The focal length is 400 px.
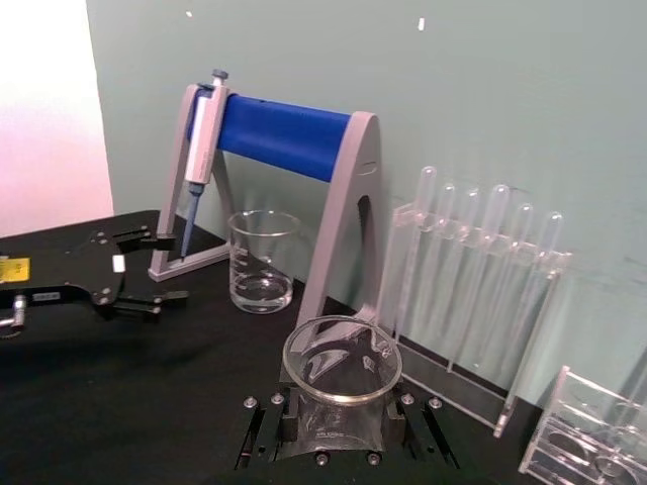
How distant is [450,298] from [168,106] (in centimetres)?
61.8

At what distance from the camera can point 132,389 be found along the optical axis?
1.278 ft

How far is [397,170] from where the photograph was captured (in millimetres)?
461

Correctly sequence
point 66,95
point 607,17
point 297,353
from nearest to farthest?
point 297,353 < point 607,17 < point 66,95

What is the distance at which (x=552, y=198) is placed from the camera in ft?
1.19

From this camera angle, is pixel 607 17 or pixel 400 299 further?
pixel 400 299

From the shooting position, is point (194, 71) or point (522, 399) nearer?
point (522, 399)

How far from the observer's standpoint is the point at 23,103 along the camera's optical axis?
0.83 metres

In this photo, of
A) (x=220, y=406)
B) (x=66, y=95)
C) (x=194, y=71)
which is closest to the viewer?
(x=220, y=406)

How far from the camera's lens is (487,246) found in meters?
0.35

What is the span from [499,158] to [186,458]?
1.281ft

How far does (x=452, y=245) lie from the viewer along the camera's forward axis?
42.8 cm

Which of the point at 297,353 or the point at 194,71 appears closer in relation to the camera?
the point at 297,353

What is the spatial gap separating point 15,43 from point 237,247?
2.336ft

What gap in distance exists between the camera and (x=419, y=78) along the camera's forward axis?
0.42m

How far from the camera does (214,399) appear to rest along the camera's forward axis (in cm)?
38.8

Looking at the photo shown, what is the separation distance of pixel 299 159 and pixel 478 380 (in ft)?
1.04

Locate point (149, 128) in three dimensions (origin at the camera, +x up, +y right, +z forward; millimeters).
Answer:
(236, -355, 818)

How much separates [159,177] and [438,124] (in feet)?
2.08

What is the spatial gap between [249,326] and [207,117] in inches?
10.22

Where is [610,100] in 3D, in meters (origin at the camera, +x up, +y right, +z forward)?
(0.114, 0.231, 0.316)

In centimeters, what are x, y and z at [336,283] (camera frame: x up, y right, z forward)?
(-5.8, 2.2, 57.3)

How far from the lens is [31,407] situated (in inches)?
14.15
